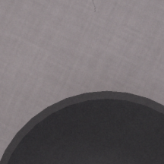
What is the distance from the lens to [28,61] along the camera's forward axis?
0.523 ft

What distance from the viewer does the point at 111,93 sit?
5.13 inches

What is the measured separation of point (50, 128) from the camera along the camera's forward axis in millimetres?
142

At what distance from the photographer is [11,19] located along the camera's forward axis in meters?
0.160

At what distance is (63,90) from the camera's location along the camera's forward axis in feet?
0.516

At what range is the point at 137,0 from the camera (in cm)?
15.3

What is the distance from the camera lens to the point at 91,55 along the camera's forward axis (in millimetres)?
156
